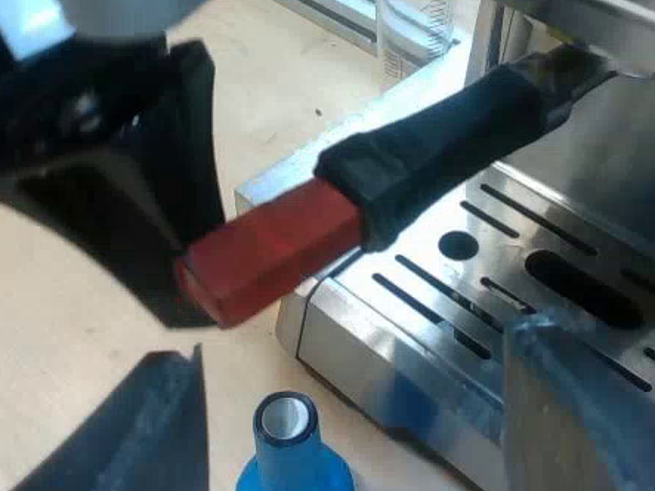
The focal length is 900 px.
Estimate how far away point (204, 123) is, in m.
0.237
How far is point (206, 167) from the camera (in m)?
0.240
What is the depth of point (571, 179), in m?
0.424
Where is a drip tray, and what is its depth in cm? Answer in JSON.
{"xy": [590, 312], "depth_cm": 38.5}
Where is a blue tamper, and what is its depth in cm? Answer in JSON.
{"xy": [292, 475], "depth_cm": 34.3}
